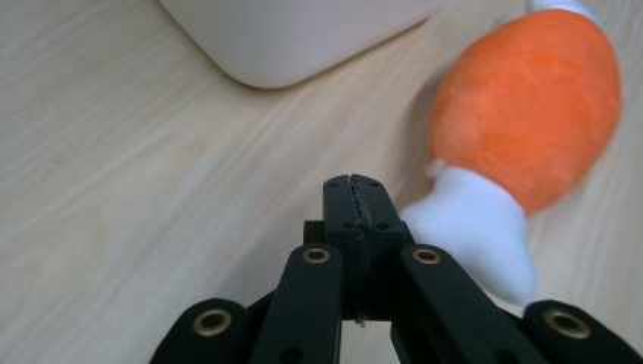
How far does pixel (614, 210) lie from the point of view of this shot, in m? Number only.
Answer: 0.166
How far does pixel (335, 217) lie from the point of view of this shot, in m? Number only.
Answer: 0.083
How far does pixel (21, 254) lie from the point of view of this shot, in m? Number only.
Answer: 0.134
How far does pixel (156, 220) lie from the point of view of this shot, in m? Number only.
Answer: 0.145
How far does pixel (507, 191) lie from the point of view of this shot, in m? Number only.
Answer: 0.124
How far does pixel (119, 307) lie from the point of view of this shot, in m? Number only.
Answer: 0.128
